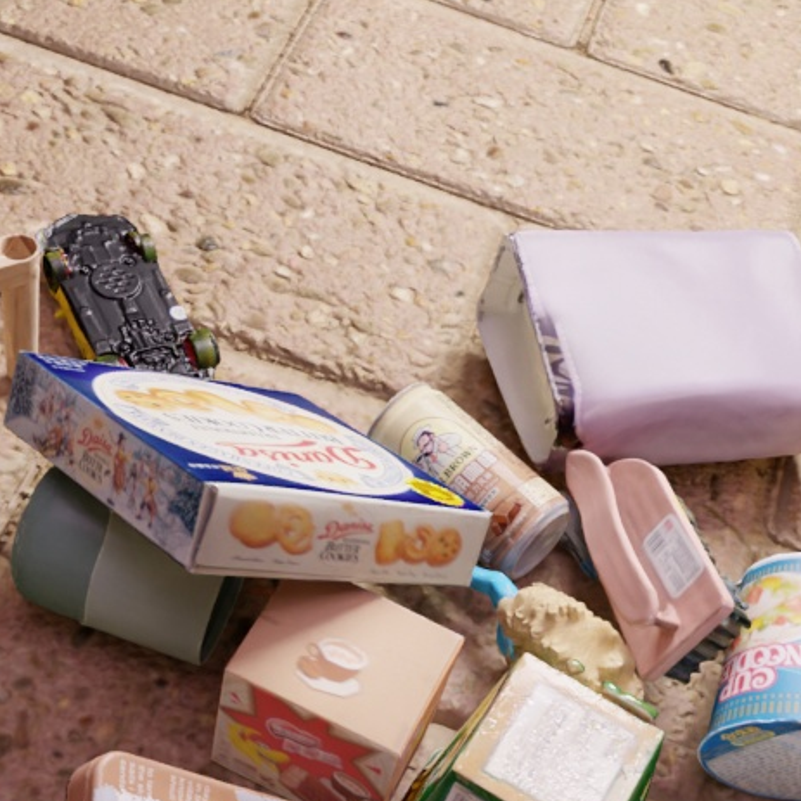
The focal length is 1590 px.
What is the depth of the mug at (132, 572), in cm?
82.7
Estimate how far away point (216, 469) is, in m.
0.775
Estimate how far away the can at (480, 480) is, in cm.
90.4
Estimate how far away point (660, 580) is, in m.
0.829
